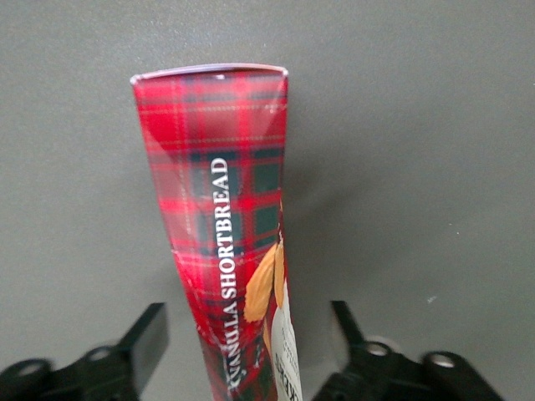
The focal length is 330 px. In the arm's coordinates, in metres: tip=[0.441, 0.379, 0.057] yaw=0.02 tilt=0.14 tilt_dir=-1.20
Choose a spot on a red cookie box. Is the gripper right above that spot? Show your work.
Red cookie box: at (226, 210)
Spot straight below the gripper: (247, 258)
Offset right in the picture ≈ -0.002 m
Offset up in the picture ≈ 0.071 m
Picture right, in the arm's axes = (cos(yaw), sin(yaw)) = (cos(0.02), sin(0.02)) = (1.000, 0.020)
Picture up, in the arm's axes = (-sin(yaw), cos(yaw)) = (-0.020, 1.000)
Move = offset right * picture right + offset up * picture up = -0.002 * (1.000, 0.020) + 0.071 * (-0.020, 1.000) = (-0.003, 0.071) m
Target = tip + move = (0.441, 0.379) + (-0.003, 0.071) = (0.438, 0.450) m
Distance to move = sqrt((-0.003)^2 + 0.071^2) = 0.071 m
Lined up (within 0.02 m)? 0.071 >= 0.02, so no
